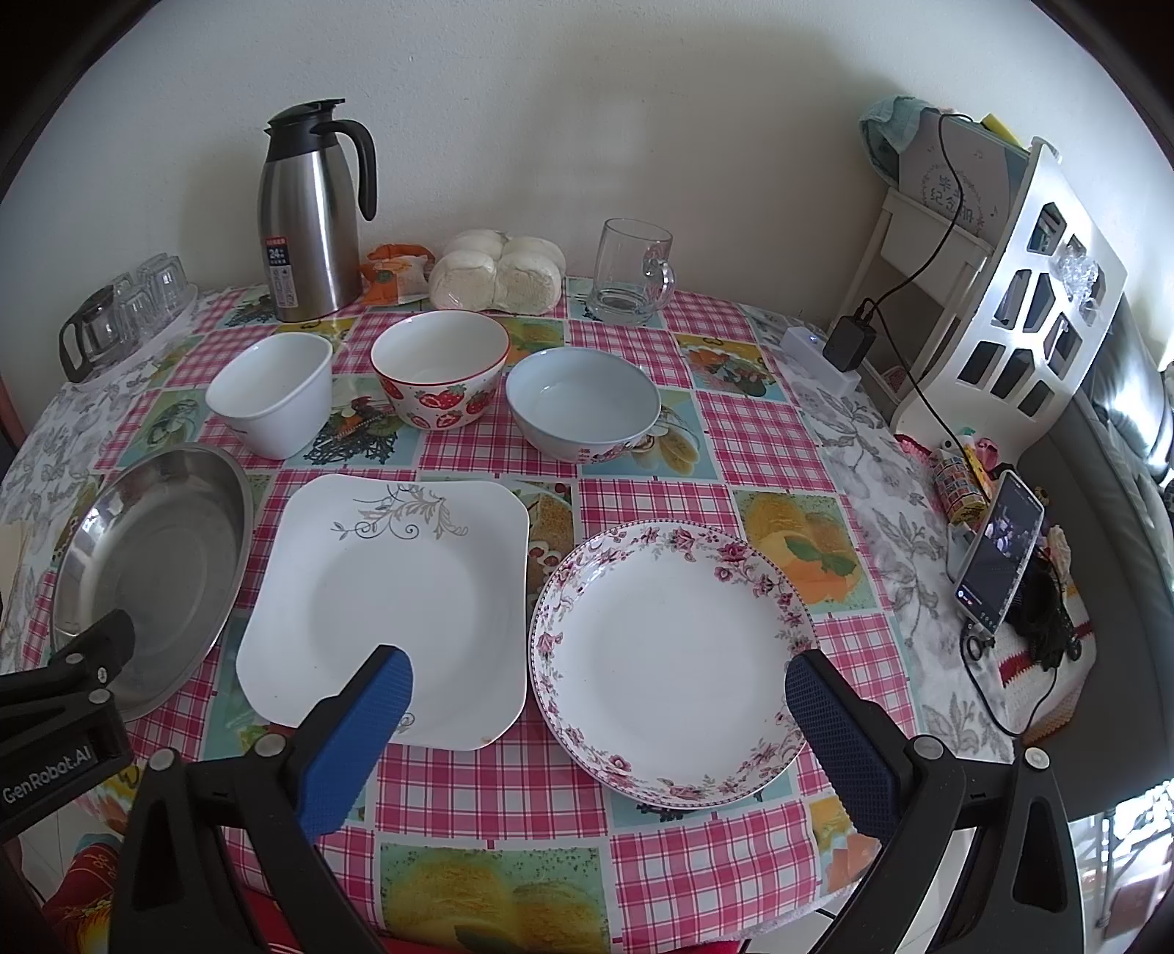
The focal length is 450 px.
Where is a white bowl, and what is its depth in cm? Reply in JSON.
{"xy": [580, 405], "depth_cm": 35.1}
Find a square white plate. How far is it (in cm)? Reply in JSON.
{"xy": [417, 568], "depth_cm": 26.8}
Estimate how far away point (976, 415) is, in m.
0.468
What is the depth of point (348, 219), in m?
0.386
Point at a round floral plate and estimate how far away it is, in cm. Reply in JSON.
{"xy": [666, 630], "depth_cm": 27.4}
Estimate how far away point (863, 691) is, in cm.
26.8
